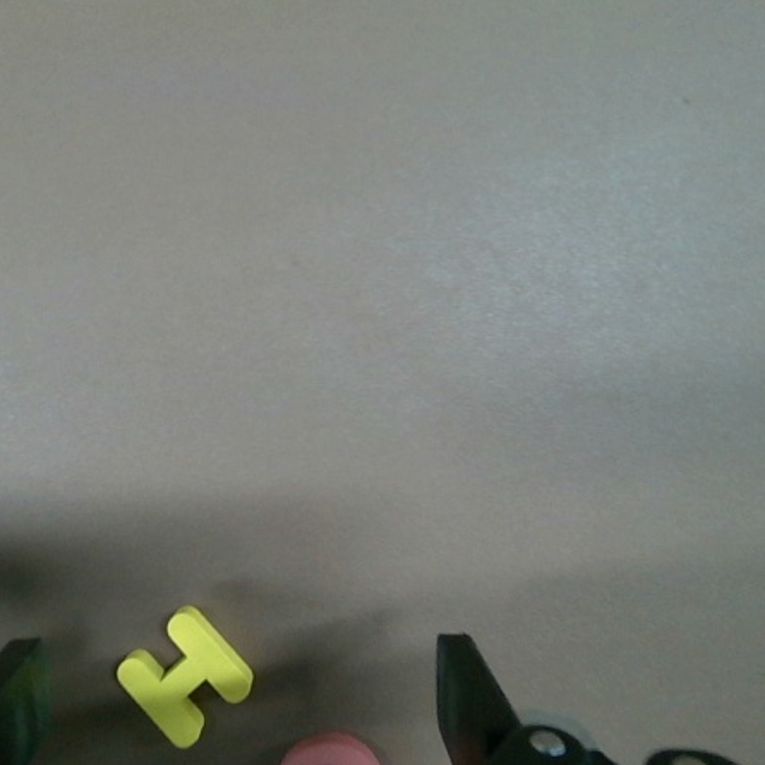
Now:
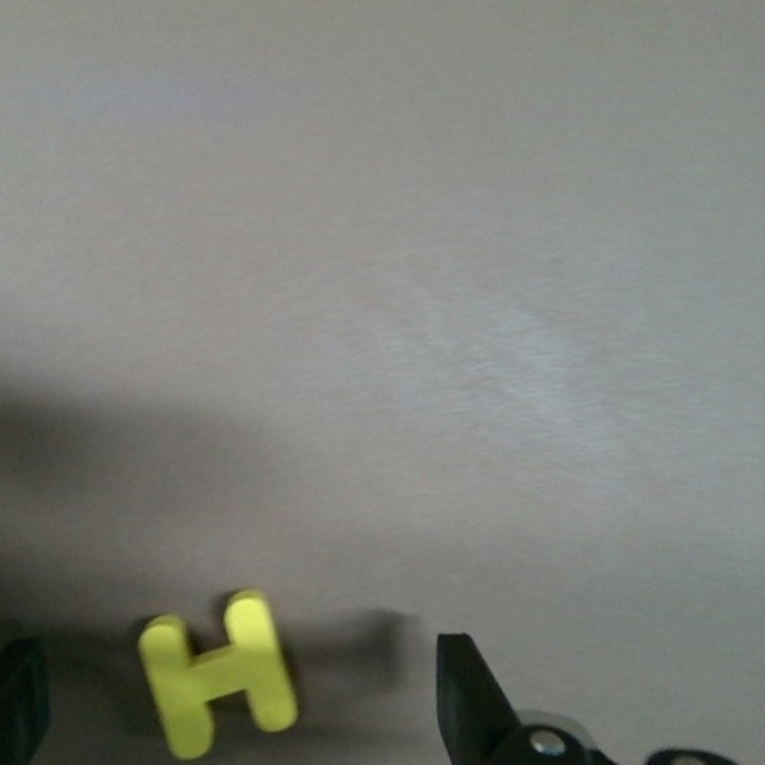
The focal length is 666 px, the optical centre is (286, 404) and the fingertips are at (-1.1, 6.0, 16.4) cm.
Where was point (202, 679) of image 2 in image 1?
[174, 685]
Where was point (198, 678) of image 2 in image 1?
[171, 685]
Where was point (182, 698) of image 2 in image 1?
[169, 704]
